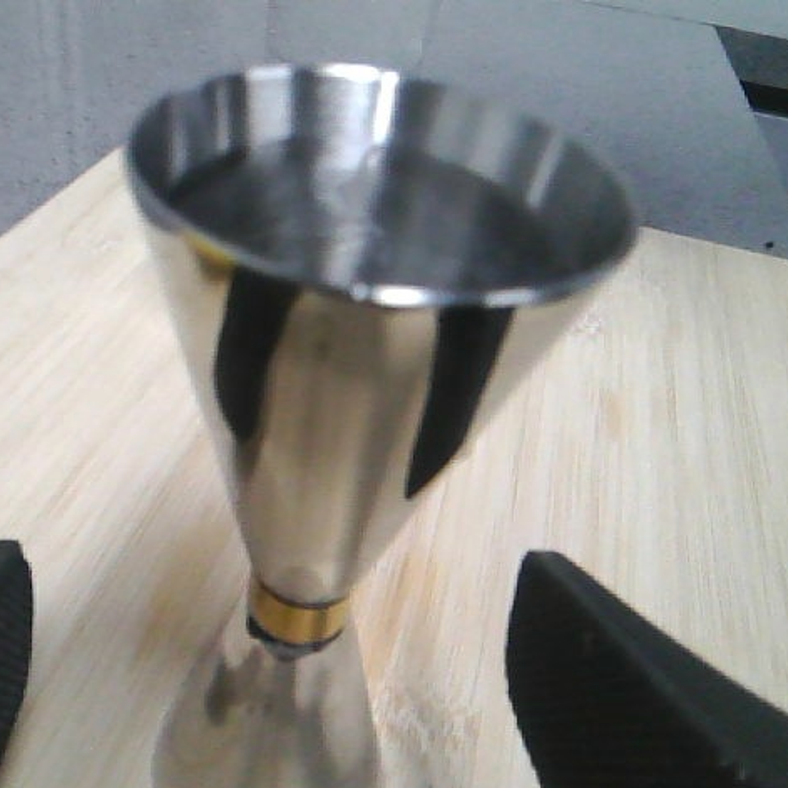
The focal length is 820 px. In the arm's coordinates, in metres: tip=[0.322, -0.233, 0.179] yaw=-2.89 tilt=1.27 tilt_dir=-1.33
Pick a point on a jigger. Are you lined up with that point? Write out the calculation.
Jigger: pixel (375, 241)
Spot straight below the gripper: (276, 602)
Offset right in the image: about 0.009 m
Offset up in the image: about 0.018 m
Image right, in the arm's axes = (cos(yaw), sin(yaw)) = (cos(-2.89), sin(-2.89)) = (-0.969, -0.249)
Image up, in the arm's axes = (-sin(yaw), cos(yaw)) = (0.249, -0.969)
Move = offset right * image right + offset up * image up = 0.009 * (-0.969, -0.249) + 0.018 * (0.249, -0.969) = (-0.004, -0.020) m
Goal = tip + move = (0.322, -0.233) + (-0.004, -0.020) = (0.318, -0.253) m
Distance to move = sqrt((-0.004)^2 + (-0.020)^2) = 0.02040 m
Lined up (within 0.02 m)? 0.02040 >= 0.02, so no
